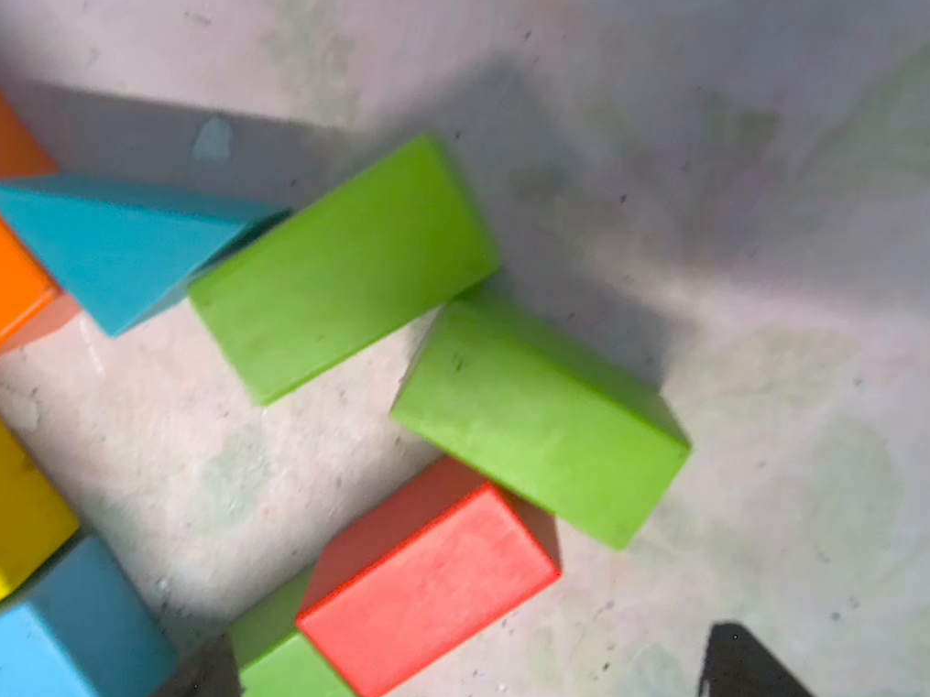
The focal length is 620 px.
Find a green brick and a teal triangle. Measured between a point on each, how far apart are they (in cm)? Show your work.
Green brick: pixel (343, 266), depth: about 12.7 cm
Teal triangle: pixel (125, 247), depth: about 12.9 cm
Offset across the image: about 4.6 cm
Depth offset = 12.9 - 12.7 = 0.2 cm
Total distance = sqrt(offset across the image^2 + depth offset^2) = sqrt(4.6^2 + 0.2^2) = 4.6 cm
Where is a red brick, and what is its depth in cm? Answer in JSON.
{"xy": [428, 579], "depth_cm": 14.6}
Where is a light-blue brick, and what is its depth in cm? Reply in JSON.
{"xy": [67, 656], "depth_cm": 15.8}
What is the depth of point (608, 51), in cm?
14.3
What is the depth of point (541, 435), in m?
0.135
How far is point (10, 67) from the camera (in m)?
0.150
